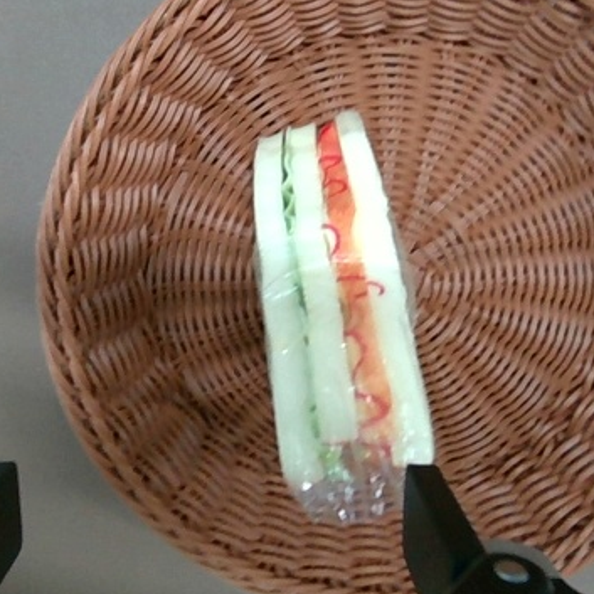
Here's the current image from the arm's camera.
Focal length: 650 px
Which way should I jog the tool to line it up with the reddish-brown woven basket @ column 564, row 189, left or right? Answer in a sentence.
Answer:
The reddish-brown woven basket @ column 564, row 189 lies to the gripper's right.
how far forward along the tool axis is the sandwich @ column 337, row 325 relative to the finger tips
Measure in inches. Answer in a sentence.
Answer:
For the fingertips to be even with the sandwich @ column 337, row 325, the arm must advance 2.3 in.
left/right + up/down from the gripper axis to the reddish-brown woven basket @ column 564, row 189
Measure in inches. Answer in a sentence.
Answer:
The alignment correction needed for the reddish-brown woven basket @ column 564, row 189 in the gripper's frame is 5.9 in to the right and 2.5 in up.
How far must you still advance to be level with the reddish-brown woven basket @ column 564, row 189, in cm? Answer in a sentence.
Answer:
Measured along the approach axis, the fingertips are short of the reddish-brown woven basket @ column 564, row 189 by 14.4 cm.
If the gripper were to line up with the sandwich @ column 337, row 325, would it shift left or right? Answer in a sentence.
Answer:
With respect to the fingers, the sandwich @ column 337, row 325 is located on the right.
